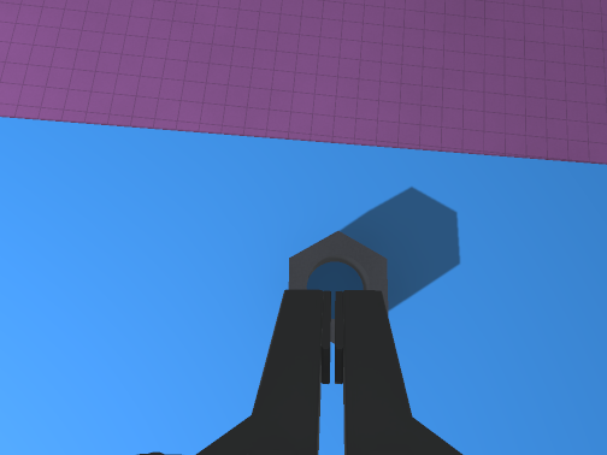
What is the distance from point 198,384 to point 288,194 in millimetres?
72

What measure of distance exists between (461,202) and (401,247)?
0.029 metres

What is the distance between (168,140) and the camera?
18.5 cm

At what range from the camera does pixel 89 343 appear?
0.561 ft

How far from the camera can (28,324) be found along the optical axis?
172 mm

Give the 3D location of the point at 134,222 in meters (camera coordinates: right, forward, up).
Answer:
(-0.060, 0.179, 0.002)

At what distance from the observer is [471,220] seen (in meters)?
0.180

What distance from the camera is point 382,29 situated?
195 mm

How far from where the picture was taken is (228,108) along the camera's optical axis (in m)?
0.188

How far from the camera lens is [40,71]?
19.1 centimetres

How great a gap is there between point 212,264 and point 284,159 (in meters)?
0.047

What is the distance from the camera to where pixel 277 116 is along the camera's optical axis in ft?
0.616

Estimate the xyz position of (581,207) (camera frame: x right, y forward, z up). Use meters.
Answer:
(0.107, 0.181, 0.008)

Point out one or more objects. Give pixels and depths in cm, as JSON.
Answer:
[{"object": "nut", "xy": [343, 254], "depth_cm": 16.0}]

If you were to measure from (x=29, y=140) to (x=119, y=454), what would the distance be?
11.5 centimetres
